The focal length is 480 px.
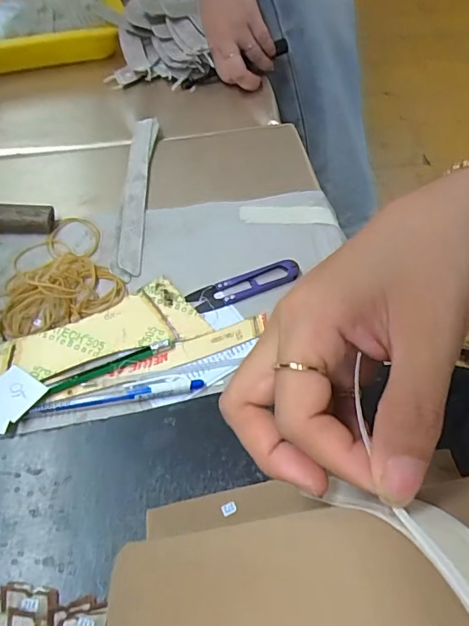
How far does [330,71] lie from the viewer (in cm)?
65.1

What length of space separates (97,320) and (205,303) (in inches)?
3.33

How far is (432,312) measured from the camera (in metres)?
0.159

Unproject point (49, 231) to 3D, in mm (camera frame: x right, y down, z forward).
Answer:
(-161, -70, 414)

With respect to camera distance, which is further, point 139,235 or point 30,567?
point 139,235

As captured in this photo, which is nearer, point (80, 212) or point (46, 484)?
point (46, 484)

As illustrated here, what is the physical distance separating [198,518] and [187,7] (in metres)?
0.535

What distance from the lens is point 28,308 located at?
36.7 centimetres

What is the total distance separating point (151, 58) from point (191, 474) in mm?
474

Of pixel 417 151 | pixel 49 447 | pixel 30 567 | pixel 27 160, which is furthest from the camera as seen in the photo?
pixel 417 151

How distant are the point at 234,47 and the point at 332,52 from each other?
0.591 ft

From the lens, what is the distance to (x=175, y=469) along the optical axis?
10.74 inches

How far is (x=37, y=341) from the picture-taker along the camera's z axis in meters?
0.354

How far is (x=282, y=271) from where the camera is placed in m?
0.398

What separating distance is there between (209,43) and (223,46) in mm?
27

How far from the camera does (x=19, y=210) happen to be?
1.336 feet

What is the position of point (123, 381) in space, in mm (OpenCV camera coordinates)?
(-80, 50, 344)

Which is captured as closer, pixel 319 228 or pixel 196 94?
pixel 319 228

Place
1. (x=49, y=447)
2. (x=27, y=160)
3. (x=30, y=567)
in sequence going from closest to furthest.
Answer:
(x=30, y=567) < (x=49, y=447) < (x=27, y=160)

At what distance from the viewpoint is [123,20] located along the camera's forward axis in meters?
0.530

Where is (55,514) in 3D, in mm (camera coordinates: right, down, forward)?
(-97, 109, 258)

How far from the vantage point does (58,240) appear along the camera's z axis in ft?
1.351
